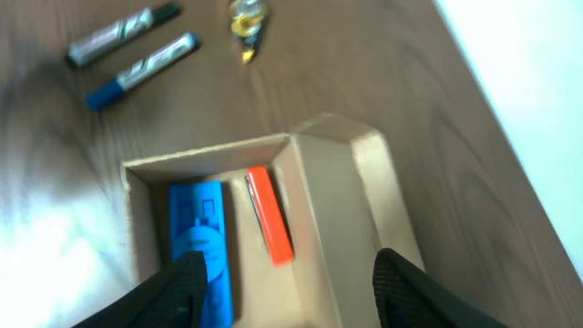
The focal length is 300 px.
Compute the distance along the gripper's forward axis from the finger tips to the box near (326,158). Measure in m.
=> Measured along the approach axis, the fingertips are short of the box near (326,158) by 0.198 m.
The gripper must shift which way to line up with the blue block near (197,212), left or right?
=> To reach the blue block near (197,212), the hand has to go left.
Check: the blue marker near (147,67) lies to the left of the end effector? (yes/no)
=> yes
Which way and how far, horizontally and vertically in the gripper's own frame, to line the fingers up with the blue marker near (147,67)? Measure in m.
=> Aligning the claw with the blue marker near (147,67) in the gripper's own frame takes 0.157 m to the left and 0.032 m up.
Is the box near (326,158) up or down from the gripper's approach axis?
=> In the gripper frame, the vertical direction toward the box near (326,158) is down.
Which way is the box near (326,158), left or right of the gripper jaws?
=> To grasp the box near (326,158), the jaws have to slide right.
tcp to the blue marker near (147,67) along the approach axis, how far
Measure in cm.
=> To be level with the blue marker near (147,67), the gripper must still advance 26.2 cm.
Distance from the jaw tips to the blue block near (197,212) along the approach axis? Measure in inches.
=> Looking down the gripper's axis, the fingertips are behind the blue block near (197,212) by 6.9 in.
